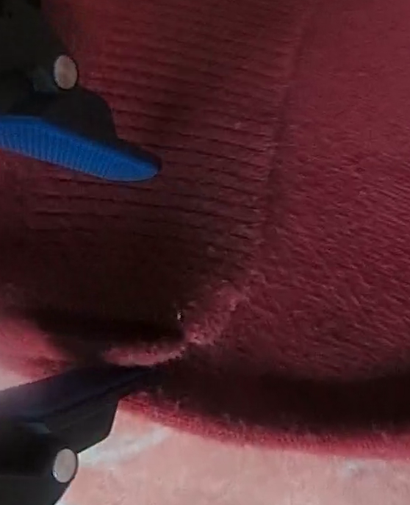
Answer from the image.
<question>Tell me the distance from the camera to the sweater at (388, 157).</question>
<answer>Approximately 15.9 centimeters</answer>
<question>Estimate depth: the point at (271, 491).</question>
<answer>Approximately 12.4 centimeters</answer>
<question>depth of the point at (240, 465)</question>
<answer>Approximately 12.6 centimeters</answer>
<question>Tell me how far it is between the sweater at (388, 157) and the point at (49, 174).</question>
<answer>Approximately 12.2 centimeters</answer>
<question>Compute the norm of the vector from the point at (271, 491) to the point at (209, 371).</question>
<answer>Approximately 4.3 centimeters</answer>
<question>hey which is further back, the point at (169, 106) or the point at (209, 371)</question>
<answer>The point at (169, 106)</answer>
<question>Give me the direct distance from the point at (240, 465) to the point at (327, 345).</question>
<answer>Approximately 4.6 centimeters</answer>
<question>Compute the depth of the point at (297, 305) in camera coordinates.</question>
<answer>Approximately 13.8 centimeters</answer>
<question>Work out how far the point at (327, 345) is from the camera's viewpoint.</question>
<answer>Approximately 13.3 centimeters</answer>
